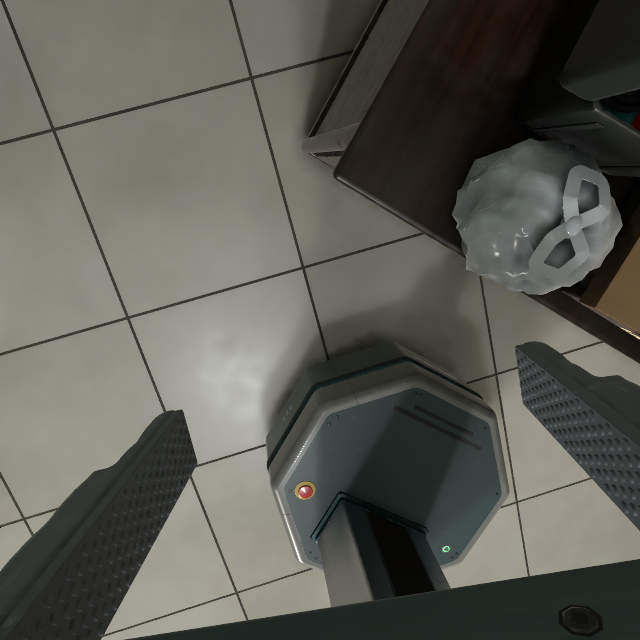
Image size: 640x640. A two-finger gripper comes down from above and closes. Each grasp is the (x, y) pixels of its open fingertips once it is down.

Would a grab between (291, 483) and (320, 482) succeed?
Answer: No

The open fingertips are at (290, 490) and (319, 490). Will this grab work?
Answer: Yes

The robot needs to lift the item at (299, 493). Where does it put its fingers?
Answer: [[292, 491], [318, 489]]

